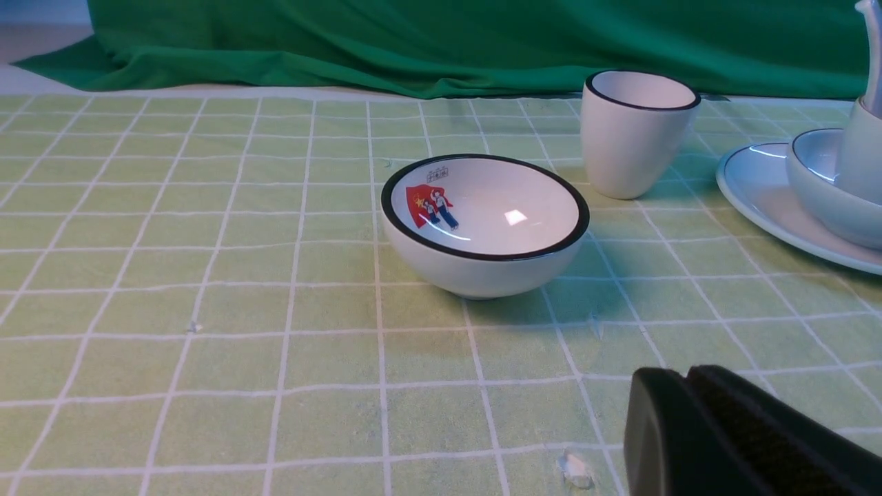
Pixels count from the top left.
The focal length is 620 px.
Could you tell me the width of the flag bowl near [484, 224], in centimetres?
It's about 10.7 cm across.
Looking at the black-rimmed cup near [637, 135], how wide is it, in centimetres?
Maybe 7.0 cm.
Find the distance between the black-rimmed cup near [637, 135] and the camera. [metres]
I'd say 0.418 m.
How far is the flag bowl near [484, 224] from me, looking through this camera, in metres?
I'd estimate 0.393 m.
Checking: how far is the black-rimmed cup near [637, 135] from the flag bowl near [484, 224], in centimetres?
About 12.4 cm.
